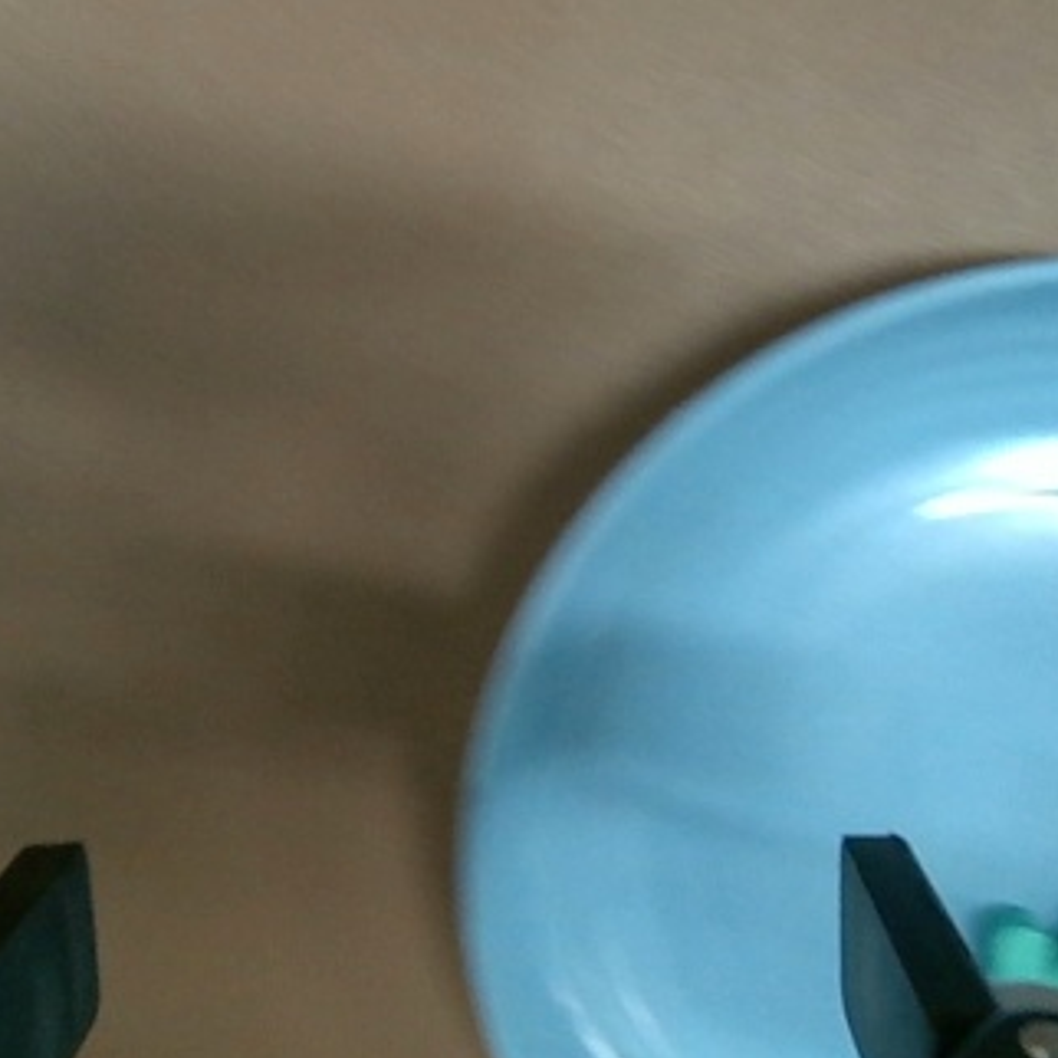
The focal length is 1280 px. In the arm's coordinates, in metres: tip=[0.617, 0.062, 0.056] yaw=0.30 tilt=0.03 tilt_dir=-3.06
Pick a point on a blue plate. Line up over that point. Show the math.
Blue plate: pixel (809, 583)
Going straight down, the gripper lands at: (488, 750)
Gap right in the picture: about 0.054 m
Gap up in the picture: about 0.022 m
Picture right, in the arm's axes = (cos(yaw), sin(yaw)) = (cos(0.30), sin(0.30)) = (0.955, 0.296)
Picture up, in the arm's axes = (-sin(yaw), cos(yaw)) = (-0.296, 0.955)
Move = gap right * picture right + gap up * picture up = 0.054 * (0.955, 0.296) + 0.022 * (-0.296, 0.955) = (0.045, 0.037) m
New position = tip + move = (0.617, 0.062) + (0.045, 0.037) = (0.662, 0.099) m
Distance to move = sqrt(0.045^2 + 0.037^2) = 0.058 m
Lined up already (within 0.02 m)? 0.058 >= 0.02, so no
